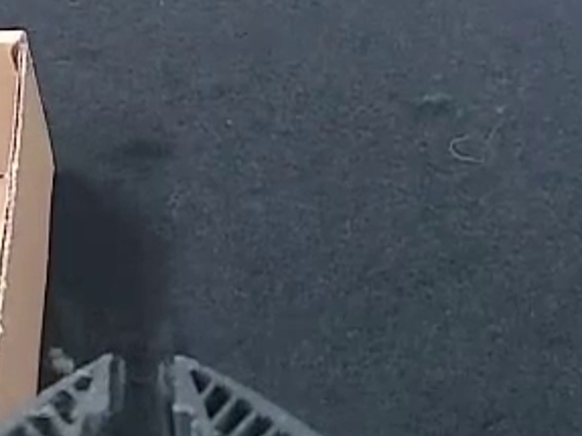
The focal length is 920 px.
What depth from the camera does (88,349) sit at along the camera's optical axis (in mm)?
226

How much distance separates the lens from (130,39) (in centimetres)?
29.2

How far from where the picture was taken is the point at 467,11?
0.982ft

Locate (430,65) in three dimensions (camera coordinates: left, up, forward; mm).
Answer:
(-42, 46, 285)

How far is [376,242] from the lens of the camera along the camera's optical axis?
246mm

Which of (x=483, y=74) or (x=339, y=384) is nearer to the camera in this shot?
(x=339, y=384)

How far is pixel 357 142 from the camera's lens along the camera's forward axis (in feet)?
0.875

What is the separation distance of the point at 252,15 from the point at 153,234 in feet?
0.297

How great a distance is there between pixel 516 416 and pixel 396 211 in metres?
0.063

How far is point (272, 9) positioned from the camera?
30.0cm

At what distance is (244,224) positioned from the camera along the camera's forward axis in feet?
0.816

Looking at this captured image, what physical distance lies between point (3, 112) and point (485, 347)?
0.137m

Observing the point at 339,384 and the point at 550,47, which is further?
the point at 550,47

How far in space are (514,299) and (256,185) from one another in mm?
74

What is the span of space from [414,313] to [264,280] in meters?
0.039

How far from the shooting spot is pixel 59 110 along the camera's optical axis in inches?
10.78

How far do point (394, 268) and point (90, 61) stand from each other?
118 millimetres

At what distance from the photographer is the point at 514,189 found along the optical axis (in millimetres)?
257

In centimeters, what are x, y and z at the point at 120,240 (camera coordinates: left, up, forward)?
(4.6, -0.6, 24.6)

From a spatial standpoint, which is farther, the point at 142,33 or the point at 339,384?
the point at 142,33

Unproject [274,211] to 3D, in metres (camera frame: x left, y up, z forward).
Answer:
(0.004, 0.002, 0.252)
